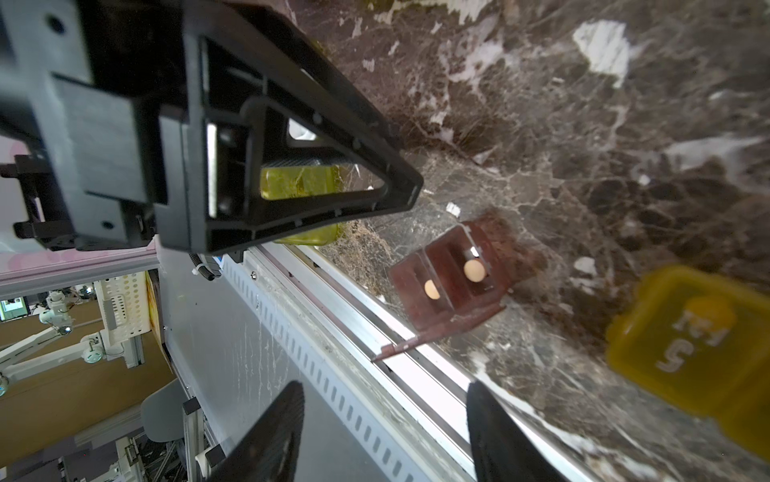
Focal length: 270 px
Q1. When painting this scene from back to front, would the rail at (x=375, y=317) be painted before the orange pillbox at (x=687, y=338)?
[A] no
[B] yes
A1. [B] yes

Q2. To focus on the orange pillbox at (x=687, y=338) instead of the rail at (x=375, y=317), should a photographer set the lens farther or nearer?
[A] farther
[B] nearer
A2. [B] nearer

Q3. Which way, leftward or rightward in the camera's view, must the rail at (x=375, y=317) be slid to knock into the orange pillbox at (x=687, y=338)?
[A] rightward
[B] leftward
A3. [A] rightward

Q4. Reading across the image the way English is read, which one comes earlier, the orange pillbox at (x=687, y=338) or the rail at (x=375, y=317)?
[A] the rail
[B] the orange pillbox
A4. [A] the rail

